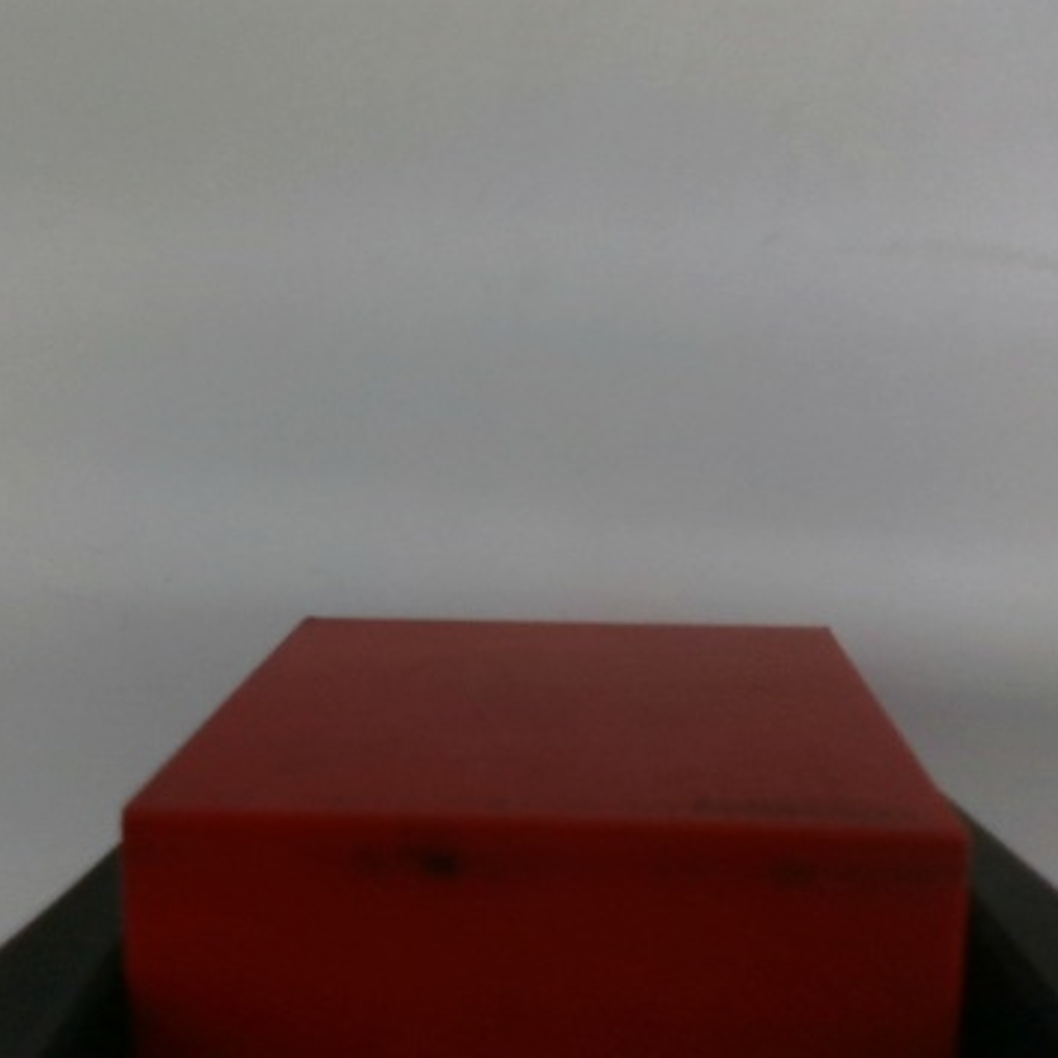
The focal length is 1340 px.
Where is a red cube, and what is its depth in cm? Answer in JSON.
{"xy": [551, 806], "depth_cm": 8.9}
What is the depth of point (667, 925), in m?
0.088
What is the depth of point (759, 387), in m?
0.163
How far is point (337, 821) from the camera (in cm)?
8.8
